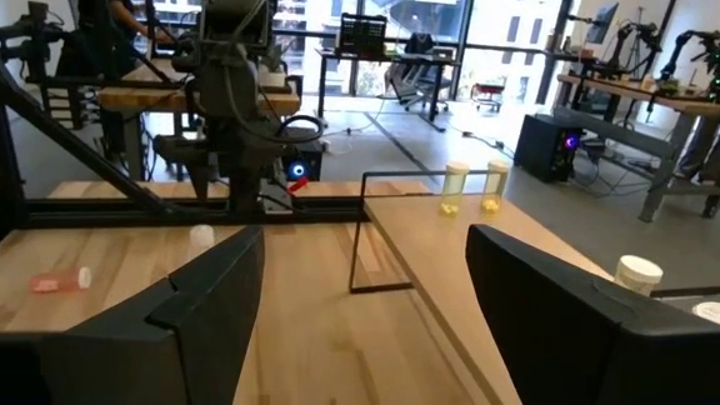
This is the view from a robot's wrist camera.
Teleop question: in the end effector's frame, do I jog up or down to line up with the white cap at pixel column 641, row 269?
Down.
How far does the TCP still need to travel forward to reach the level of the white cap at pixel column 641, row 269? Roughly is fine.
15 centimetres.
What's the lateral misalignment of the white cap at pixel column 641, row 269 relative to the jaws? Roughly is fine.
21 centimetres right.
